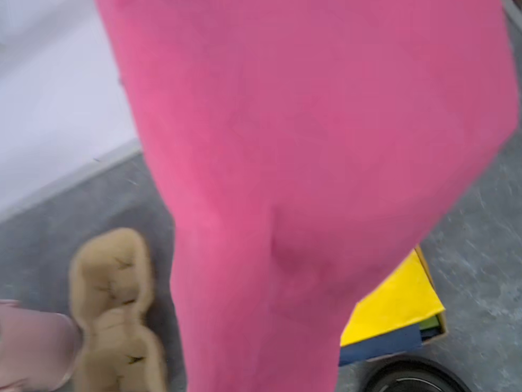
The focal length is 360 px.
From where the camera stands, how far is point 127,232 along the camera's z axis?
394 mm

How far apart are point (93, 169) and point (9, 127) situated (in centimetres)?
12.0

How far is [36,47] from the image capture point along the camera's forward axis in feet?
1.25

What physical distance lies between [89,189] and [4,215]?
0.598 feet

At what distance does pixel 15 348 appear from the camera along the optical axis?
12.99 inches

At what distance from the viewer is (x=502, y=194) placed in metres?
0.36

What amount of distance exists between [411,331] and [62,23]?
432mm

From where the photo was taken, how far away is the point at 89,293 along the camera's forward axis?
0.39 m

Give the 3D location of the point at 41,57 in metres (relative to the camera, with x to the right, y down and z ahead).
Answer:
(-0.250, -0.146, 0.389)

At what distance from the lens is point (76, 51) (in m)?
0.40

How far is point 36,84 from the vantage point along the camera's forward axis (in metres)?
0.41

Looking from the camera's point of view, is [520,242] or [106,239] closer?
[520,242]

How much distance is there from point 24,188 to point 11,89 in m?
0.19

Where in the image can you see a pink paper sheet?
[306, 146]

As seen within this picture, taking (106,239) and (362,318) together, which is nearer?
(362,318)

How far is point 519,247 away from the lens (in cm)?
34.3

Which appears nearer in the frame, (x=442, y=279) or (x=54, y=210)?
(x=442, y=279)

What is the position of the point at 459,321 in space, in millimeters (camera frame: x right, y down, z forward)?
(172, 105, 331)
